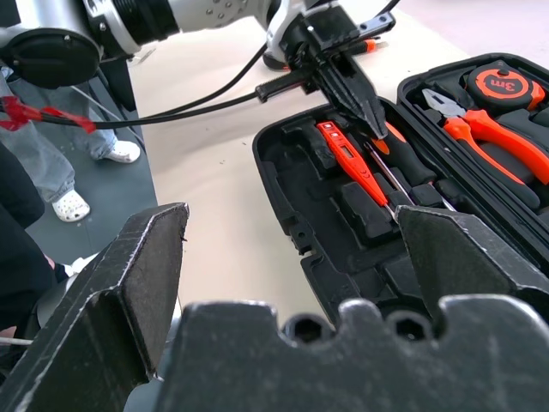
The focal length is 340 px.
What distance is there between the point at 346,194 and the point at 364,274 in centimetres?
6.3

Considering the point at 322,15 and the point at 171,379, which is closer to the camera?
the point at 171,379

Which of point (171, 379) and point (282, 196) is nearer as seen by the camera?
point (171, 379)

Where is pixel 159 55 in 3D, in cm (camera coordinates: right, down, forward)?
(-15.5, -20.5, 47.3)

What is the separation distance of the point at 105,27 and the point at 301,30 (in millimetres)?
152

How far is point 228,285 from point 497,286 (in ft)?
0.685

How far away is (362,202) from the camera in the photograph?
0.842 feet

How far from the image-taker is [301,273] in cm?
25.1

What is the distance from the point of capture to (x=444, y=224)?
0.077 m

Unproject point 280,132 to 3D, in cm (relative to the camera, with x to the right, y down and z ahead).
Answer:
(0.8, -6.5, 31.3)

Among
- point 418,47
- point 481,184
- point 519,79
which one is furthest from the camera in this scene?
point 418,47

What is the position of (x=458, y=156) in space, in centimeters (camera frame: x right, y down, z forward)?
(14.6, -3.6, 26.7)

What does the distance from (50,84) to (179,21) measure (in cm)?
11.5

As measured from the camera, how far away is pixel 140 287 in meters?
0.065

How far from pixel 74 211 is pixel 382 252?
4.338 ft

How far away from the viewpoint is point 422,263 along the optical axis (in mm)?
90

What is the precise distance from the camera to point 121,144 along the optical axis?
4.745 feet

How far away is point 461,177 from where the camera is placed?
0.253 metres

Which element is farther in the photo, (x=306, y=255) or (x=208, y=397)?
(x=306, y=255)

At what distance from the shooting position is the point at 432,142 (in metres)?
0.278

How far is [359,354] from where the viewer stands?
45 mm

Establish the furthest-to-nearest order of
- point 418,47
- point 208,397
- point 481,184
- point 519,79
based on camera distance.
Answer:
point 418,47 → point 519,79 → point 481,184 → point 208,397

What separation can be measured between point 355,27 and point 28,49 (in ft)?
0.781
